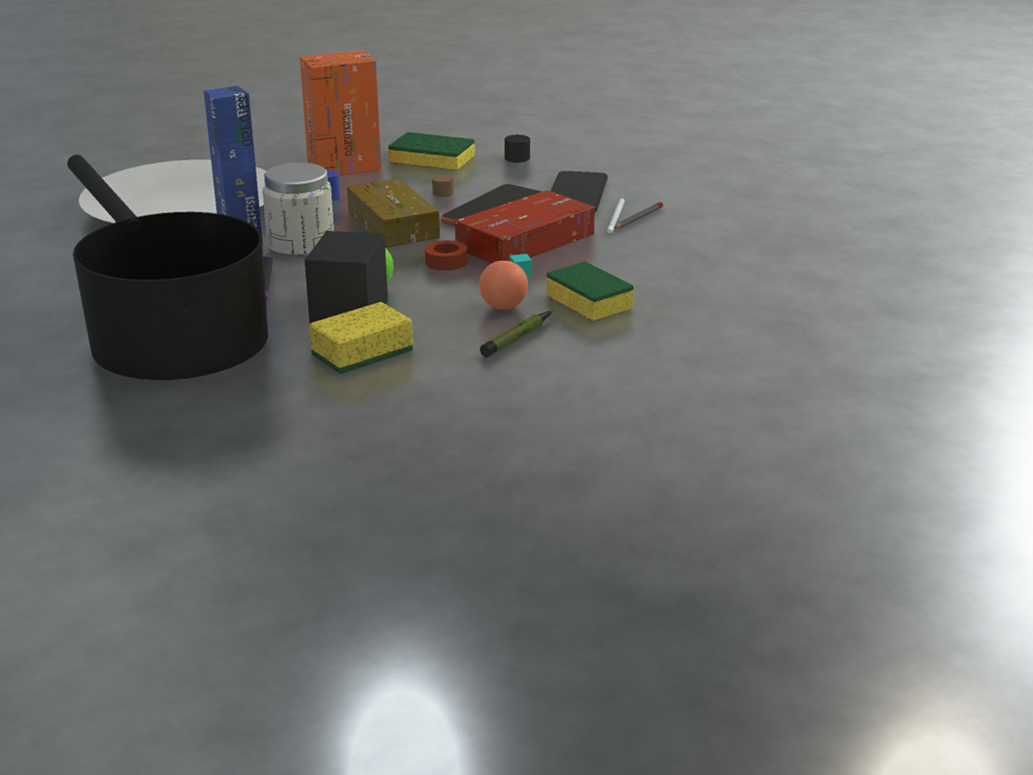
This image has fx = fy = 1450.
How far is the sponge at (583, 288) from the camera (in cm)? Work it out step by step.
Real size ≈ 10.4 cm
Edge pixels: (549, 271), (626, 309)
Apparent size = √((626 − 549)² + (309 − 271)²) = 86 px
Depth = focal length × real size ÷ apparent size = 1450 × 10.4 ÷ 86 = 175.3 cm
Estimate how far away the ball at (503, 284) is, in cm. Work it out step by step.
Real size ≈ 5.5 cm
Edge pixels: (503, 261), (503, 309)
Apparent size = 309 − 261 = 48 px
Depth = focal length × real size ÷ apparent size = 1450 × 5.5 ÷ 48 = 166.1 cm
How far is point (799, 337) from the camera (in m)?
1.619
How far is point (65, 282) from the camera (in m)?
1.767
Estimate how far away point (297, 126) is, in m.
2.320
